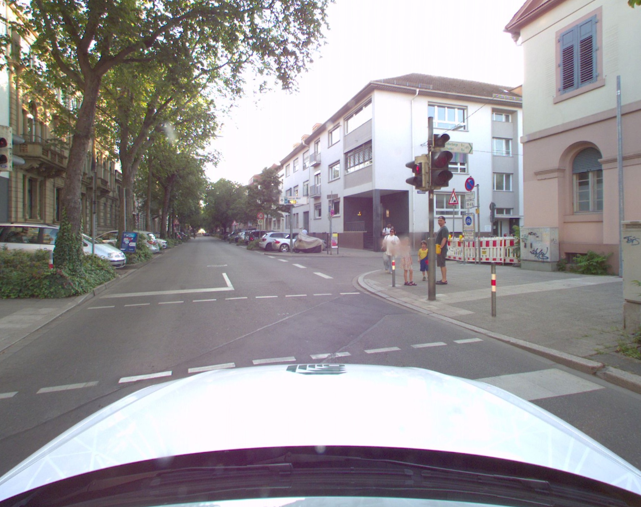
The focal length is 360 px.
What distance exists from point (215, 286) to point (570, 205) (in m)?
11.2

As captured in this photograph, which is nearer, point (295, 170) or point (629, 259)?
point (629, 259)

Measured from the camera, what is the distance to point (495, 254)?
14.5 metres

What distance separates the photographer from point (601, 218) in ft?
35.1

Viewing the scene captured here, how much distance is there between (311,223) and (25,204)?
23181 mm

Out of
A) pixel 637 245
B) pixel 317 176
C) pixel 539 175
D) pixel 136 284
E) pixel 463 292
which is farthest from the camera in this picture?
pixel 317 176

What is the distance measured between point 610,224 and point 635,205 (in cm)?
77

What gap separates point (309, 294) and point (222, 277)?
3857 mm

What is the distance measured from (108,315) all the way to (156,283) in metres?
4.03

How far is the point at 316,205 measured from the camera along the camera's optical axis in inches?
1387

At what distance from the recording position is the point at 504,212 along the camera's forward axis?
2813cm

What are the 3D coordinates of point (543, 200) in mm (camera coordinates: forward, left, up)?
(12141, -7469, 1795)

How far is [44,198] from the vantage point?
67.8ft

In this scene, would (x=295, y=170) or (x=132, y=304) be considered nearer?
(x=132, y=304)

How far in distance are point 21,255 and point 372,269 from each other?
11.0m

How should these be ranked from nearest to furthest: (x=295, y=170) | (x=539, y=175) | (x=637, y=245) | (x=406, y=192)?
1. (x=637, y=245)
2. (x=539, y=175)
3. (x=406, y=192)
4. (x=295, y=170)

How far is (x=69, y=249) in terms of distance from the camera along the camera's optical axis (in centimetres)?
887

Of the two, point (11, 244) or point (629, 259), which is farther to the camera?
point (11, 244)

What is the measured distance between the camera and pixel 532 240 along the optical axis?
39.7 feet

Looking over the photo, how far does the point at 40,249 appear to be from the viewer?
36.7 ft

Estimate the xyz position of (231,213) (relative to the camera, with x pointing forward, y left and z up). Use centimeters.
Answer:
(5163, 1313, 584)

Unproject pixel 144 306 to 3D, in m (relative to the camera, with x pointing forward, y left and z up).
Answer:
(7.34, 3.62, -1.06)

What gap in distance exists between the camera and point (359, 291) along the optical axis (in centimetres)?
896
